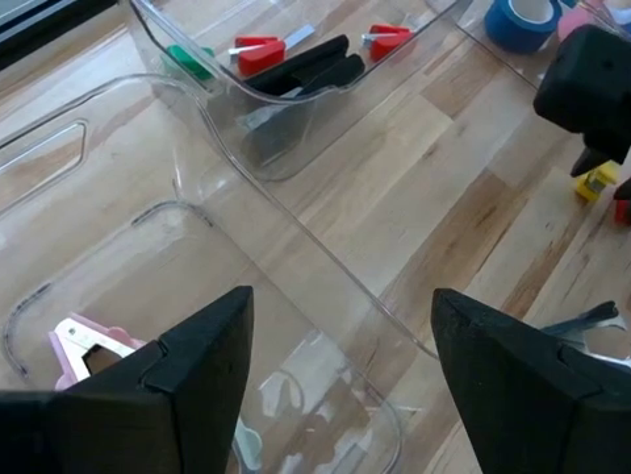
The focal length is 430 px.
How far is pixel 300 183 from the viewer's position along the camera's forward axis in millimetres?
323

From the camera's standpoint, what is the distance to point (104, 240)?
0.927ft

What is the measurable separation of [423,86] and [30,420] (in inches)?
15.48

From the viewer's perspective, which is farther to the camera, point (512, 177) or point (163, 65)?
point (512, 177)

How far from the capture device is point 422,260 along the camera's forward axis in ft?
1.034

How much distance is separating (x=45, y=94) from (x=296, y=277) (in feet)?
0.772

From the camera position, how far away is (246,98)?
0.791 feet

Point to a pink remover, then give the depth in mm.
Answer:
[84,346], 242 mm

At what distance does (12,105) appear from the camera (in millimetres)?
308

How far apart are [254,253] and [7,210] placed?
16.8 cm

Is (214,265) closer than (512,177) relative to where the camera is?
Yes

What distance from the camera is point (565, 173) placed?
1.204 feet

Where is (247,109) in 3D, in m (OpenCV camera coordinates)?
(-0.043, -0.081, 0.271)

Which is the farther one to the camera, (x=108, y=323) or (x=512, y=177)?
(x=512, y=177)

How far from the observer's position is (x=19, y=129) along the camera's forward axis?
301 millimetres

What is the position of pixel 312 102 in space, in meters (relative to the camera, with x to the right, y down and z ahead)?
(-0.002, -0.078, 0.248)

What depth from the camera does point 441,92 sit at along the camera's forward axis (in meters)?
0.378

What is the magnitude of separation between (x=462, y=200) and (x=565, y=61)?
0.117 m
